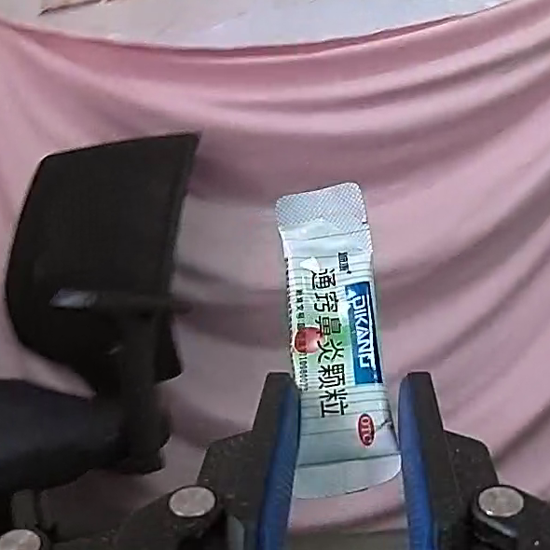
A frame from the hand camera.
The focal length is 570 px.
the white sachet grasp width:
2 cm.
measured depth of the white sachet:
13 cm.
